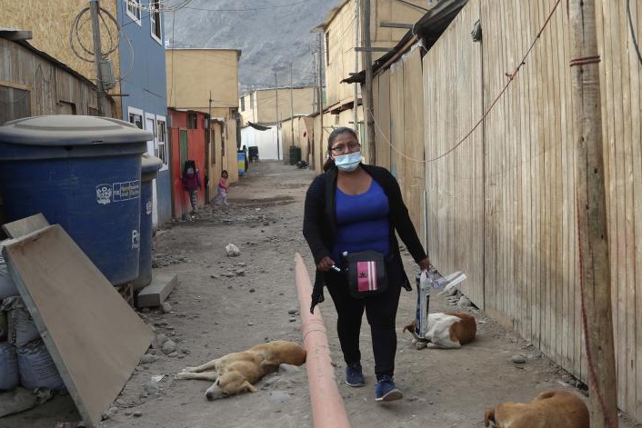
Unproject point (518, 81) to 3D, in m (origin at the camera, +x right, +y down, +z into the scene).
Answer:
(1.63, -1.09, 6.14)

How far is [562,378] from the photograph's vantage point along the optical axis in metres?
5.26

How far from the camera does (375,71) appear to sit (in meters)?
15.9

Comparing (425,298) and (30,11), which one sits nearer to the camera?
(425,298)

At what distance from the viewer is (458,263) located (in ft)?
28.3

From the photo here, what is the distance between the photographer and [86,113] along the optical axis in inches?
468

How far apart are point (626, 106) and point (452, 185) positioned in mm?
4662

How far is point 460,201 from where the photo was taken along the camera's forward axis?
837cm

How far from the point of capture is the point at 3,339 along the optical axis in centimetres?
538

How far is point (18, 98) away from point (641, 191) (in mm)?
6690

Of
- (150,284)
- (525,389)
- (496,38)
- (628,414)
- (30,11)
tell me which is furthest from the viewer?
(30,11)

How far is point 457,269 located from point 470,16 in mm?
2864

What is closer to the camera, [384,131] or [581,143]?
[581,143]

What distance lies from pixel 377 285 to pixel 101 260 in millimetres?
3255

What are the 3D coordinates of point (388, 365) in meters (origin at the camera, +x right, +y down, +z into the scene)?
(0.45, 1.00, 4.92)

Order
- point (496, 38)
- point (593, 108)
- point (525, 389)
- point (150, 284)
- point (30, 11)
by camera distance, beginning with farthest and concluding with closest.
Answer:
point (30, 11)
point (150, 284)
point (496, 38)
point (525, 389)
point (593, 108)

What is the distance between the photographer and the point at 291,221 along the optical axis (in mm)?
17582

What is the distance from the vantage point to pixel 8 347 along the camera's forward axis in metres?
5.36

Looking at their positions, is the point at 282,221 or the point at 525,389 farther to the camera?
the point at 282,221

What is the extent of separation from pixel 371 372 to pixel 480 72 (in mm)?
3291

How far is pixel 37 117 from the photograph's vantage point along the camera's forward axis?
7.01m

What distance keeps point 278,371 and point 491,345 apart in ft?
6.09

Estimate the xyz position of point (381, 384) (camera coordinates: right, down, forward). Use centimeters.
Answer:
(40, 112, 489)
